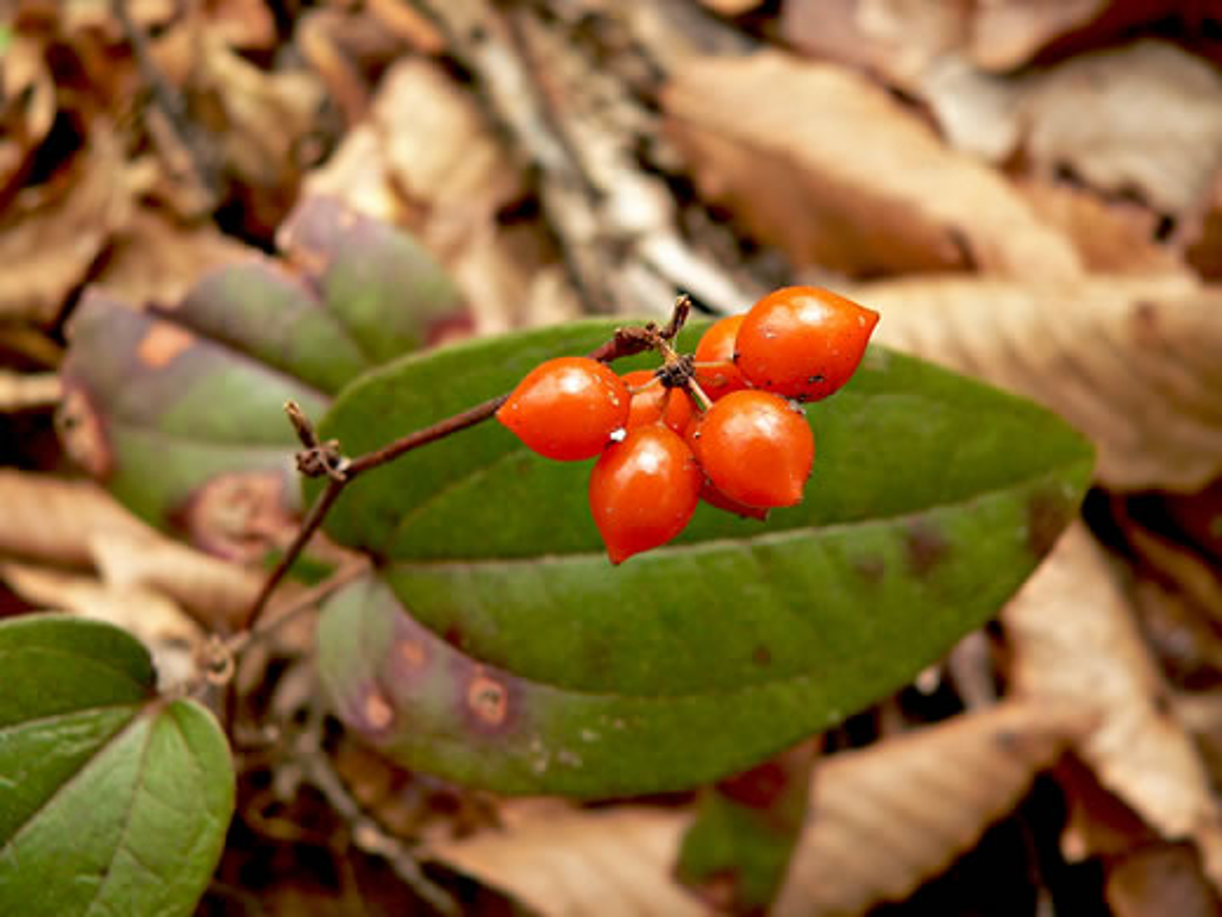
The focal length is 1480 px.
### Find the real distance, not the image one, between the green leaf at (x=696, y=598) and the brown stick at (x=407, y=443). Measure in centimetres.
3.4 cm

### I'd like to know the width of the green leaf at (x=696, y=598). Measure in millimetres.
45 mm

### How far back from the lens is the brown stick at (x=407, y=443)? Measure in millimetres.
135 mm

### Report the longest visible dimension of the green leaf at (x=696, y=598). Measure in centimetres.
7.5 cm

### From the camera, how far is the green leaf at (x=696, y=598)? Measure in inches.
5.9 in

